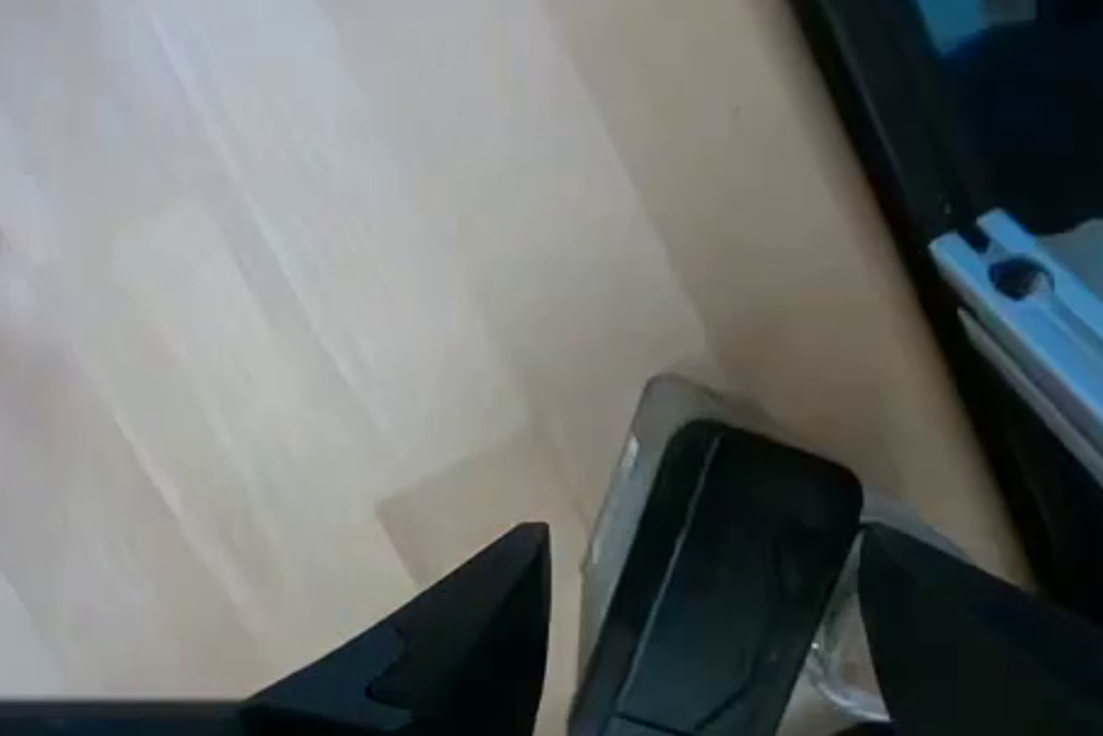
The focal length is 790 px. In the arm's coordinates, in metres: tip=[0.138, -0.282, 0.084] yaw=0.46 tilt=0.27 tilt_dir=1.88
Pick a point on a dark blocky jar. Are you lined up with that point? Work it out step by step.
Dark blocky jar: pixel (708, 606)
Going straight down, the gripper lands at: (677, 545)
Offset right in the picture: about 0.004 m
Offset up in the picture: about -0.010 m
Picture right, in the arm's axes = (cos(yaw), sin(yaw)) = (cos(0.46), sin(0.46)) = (0.896, 0.444)
Picture up, in the arm's axes = (-sin(yaw), cos(yaw)) = (-0.444, 0.896)
Move = offset right * picture right + offset up * picture up = 0.004 * (0.896, 0.444) + (-0.010) * (-0.444, 0.896) = (0.008, -0.007) m
Target = tip + move = (0.138, -0.282) + (0.008, -0.007) = (0.146, -0.289) m
Length of the move = sqrt(0.008^2 + (-0.007)^2) = 0.011 m
Lined up (within 0.02 m)? 0.011 < 0.02, so yes
